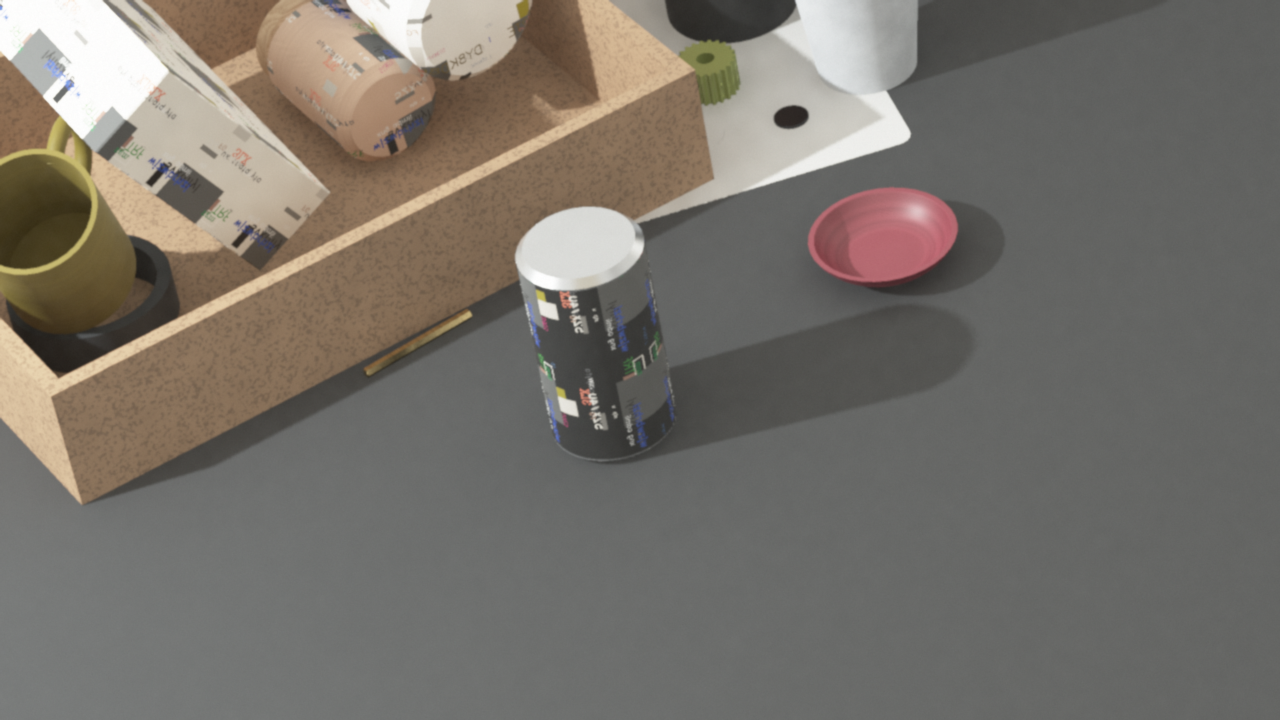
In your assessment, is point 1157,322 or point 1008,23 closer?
point 1157,322

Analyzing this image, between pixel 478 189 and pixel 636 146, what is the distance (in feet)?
0.327

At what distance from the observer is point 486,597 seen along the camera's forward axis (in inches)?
101.30

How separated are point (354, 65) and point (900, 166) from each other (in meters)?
0.308

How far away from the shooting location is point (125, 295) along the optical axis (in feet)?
9.013

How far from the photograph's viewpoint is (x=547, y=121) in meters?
2.871

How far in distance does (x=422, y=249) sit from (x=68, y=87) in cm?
20.7

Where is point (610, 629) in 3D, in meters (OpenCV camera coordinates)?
(-0.015, 0.134, 2.541)

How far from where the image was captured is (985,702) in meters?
2.460

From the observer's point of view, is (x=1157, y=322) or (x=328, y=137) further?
(x=328, y=137)

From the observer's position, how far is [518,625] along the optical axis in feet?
8.376

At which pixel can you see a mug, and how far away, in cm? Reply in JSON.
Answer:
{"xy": [60, 239], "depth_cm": 276.6}

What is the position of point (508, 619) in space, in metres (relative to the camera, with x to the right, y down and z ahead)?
(-0.066, 0.130, 2.558)

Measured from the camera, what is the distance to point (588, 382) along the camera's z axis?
8.535ft

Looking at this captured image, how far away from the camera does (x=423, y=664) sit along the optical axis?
8.338 ft

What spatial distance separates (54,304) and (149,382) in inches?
3.38

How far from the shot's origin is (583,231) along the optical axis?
2.592 meters
